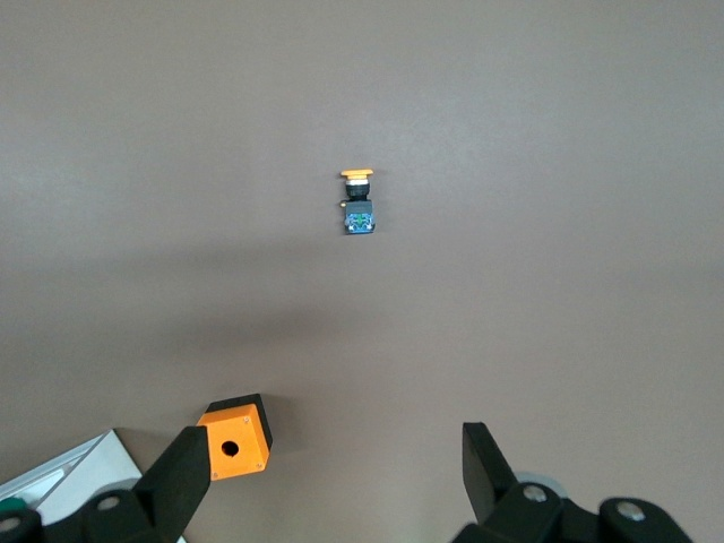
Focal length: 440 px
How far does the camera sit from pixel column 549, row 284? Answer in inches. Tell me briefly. About 22.9in from the camera.
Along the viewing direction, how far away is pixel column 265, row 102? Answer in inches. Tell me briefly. Maybe 20.8in.
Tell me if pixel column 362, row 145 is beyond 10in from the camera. yep
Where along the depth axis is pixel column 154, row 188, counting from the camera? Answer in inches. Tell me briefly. Estimated at 21.4in.
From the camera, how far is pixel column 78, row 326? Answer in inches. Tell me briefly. About 22.7in from the camera.
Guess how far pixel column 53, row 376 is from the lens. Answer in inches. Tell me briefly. Looks like 23.2in.
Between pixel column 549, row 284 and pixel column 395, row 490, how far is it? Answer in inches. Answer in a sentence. That's roughly 14.5in.
